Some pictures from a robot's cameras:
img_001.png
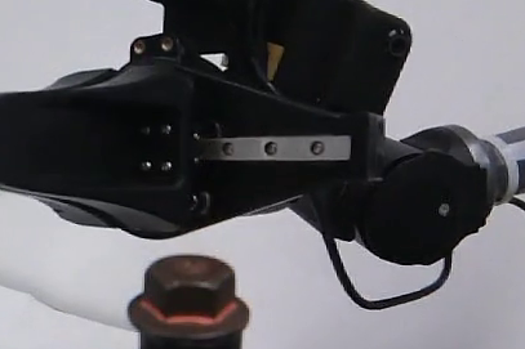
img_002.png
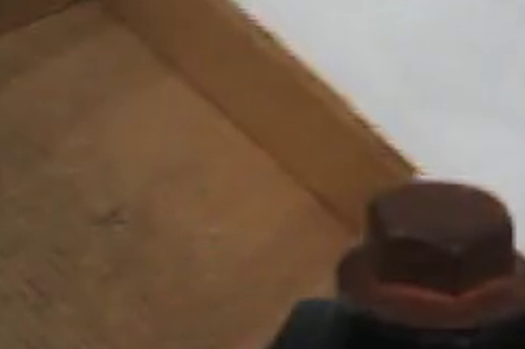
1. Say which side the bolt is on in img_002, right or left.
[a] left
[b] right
b
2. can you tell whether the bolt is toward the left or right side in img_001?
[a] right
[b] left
b
